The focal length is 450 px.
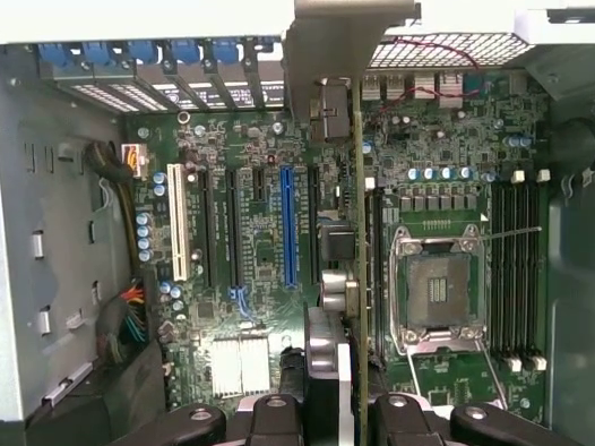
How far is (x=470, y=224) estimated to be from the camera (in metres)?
0.346

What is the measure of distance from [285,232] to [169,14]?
0.607ft

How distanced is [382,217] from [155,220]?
173 millimetres

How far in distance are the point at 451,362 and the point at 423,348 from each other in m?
0.033

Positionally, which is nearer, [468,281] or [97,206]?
[97,206]

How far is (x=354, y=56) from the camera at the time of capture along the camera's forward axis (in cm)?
10.8

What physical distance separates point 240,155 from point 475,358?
246mm

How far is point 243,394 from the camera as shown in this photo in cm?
34.4

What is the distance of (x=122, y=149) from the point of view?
1.016 ft

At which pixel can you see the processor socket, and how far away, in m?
(440,294), 0.348 m

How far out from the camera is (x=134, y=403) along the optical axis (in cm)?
27.1

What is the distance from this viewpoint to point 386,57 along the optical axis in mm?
277

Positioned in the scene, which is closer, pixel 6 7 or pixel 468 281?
pixel 6 7

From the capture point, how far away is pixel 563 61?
251 millimetres

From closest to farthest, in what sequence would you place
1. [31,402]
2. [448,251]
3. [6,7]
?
[6,7] → [31,402] → [448,251]

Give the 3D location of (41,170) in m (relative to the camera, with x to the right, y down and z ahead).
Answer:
(-0.129, -0.026, 0.225)

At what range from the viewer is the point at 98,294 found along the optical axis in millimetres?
287

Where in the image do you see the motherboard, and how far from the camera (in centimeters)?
[230,294], 34.2 centimeters

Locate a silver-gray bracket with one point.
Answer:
[342,22]

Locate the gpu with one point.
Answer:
[361, 260]

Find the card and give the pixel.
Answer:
(361, 294)

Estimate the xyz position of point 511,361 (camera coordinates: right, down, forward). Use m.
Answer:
(0.168, 0.109, 0.342)
